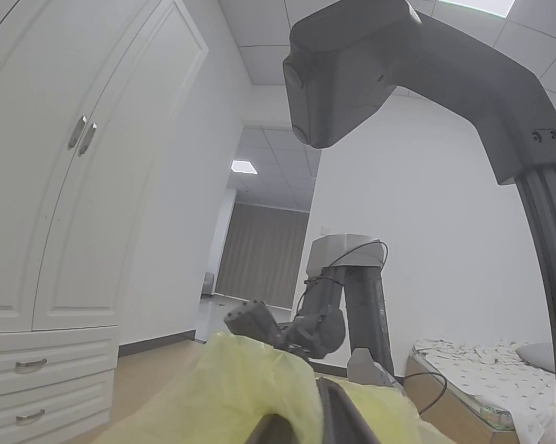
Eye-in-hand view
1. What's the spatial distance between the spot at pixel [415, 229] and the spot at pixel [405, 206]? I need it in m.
0.242 m
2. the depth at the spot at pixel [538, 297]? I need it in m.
1.848 m
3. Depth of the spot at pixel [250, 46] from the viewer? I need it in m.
2.512 m
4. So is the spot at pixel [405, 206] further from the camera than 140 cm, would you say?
yes
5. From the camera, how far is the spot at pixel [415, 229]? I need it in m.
2.293 m
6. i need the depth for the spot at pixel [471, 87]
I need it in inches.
6.1 in
